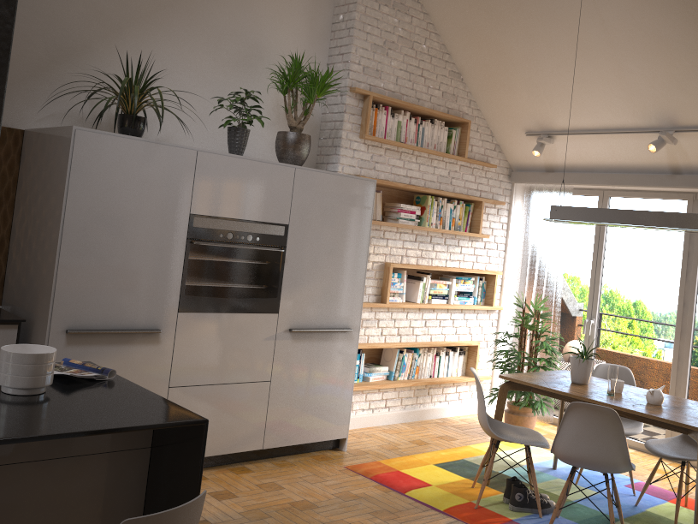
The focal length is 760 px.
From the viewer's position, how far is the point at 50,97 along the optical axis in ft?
15.7

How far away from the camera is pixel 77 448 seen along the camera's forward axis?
271cm

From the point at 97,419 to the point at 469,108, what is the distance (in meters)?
5.19

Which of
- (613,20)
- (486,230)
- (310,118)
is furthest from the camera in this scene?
(486,230)

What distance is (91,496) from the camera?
2.76 m

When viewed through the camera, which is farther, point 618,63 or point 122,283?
point 618,63

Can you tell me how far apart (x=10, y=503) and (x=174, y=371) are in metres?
2.10

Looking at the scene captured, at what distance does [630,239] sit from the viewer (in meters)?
6.73

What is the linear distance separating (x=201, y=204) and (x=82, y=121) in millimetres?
1022

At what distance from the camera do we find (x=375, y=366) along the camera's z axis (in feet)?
21.8

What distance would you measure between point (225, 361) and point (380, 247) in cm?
194

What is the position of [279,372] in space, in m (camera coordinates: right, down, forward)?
(-0.47, 0.73, 5.19)

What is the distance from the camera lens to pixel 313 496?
15.4 ft

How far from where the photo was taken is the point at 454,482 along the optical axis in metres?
5.15

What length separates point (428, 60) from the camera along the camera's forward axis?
6503 millimetres

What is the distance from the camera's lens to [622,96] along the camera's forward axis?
5.87 meters

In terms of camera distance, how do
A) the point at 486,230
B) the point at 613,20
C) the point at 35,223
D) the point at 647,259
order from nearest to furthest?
the point at 35,223 < the point at 613,20 < the point at 647,259 < the point at 486,230

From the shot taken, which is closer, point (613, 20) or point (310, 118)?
point (613, 20)

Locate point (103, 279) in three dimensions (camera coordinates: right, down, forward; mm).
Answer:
(-1368, 94, 4327)

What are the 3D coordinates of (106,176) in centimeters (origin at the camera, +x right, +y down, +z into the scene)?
(-135, -48, 427)

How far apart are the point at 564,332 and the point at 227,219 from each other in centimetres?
382

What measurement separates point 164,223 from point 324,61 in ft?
7.60

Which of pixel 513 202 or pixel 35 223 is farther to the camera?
pixel 513 202
